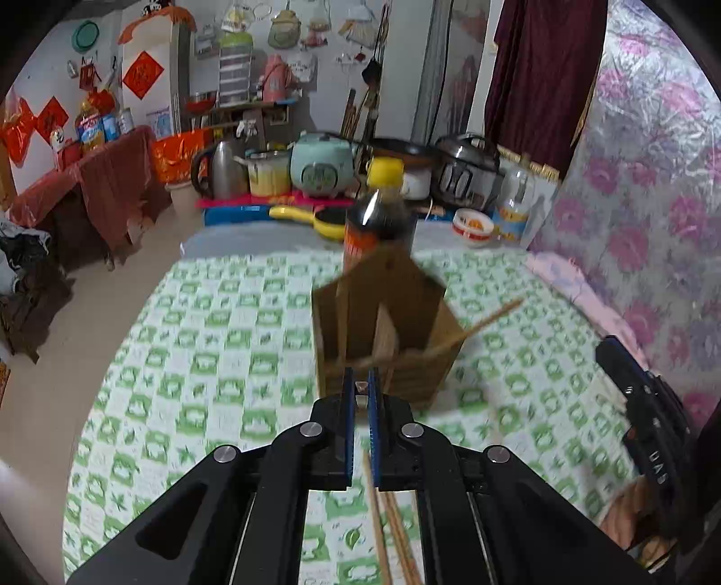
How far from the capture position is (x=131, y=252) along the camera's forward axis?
51.84 inches

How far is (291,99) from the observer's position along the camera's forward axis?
1.493 metres

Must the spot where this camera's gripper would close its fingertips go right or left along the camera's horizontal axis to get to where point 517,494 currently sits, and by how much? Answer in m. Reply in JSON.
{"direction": "right", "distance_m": 0.037}

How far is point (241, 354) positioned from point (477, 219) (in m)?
0.687

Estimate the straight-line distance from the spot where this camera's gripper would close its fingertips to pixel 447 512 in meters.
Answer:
0.088

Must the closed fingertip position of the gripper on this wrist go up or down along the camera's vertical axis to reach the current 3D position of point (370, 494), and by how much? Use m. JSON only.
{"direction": "down", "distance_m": 0.162}

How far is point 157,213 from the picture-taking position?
1.588 metres

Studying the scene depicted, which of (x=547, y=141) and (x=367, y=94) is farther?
(x=367, y=94)

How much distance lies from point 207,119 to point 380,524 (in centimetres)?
243.3

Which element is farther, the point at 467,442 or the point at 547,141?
the point at 547,141

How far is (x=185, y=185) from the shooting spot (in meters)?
1.413

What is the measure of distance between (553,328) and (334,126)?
2.232 metres

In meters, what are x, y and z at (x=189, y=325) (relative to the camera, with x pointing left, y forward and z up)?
(0.290, 0.400, -0.031)

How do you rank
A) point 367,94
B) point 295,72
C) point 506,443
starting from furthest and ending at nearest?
point 367,94, point 295,72, point 506,443

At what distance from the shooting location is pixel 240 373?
0.345 metres

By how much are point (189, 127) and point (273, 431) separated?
94.72 inches

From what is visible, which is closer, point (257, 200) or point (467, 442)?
point (467, 442)

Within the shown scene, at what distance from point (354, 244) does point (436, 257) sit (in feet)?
1.333

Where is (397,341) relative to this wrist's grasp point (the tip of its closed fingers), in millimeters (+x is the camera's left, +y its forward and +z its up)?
(-32, 116, 4)

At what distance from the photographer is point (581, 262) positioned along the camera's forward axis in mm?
568

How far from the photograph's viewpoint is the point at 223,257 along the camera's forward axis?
0.572 meters

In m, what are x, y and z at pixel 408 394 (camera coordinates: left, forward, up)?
(-0.052, 0.298, -0.098)

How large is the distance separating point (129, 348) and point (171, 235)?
4.962ft

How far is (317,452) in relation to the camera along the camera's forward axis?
0.070 m

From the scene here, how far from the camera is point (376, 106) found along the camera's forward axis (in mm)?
1731

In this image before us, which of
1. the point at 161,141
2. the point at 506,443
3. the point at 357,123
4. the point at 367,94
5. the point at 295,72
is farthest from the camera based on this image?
the point at 357,123

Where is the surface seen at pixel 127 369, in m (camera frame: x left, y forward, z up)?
(0.365, 0.308, -0.098)
